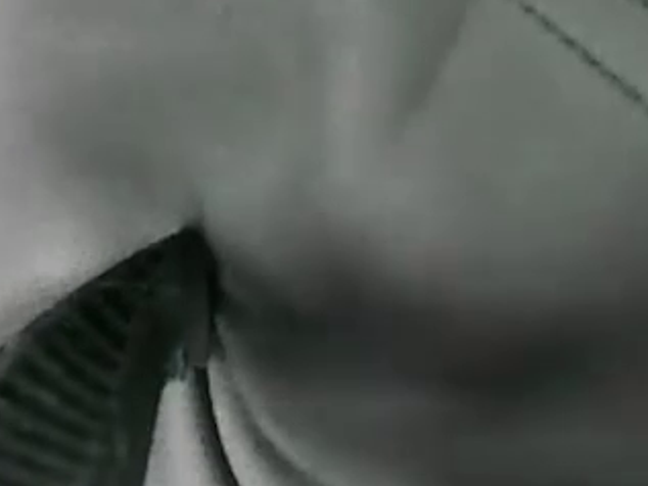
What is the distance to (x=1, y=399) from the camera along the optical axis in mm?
95

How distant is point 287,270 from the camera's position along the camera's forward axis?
0.124m

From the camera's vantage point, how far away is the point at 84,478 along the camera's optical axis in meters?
0.091

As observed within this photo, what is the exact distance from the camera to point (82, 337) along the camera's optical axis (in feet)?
0.342

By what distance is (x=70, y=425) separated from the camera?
95 mm

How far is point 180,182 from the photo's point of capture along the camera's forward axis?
123 mm

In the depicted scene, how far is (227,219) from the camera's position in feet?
0.408

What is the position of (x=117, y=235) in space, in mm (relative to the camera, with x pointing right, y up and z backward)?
(-29, 1, -129)

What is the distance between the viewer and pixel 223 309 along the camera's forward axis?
131mm

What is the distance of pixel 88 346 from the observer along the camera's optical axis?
104mm
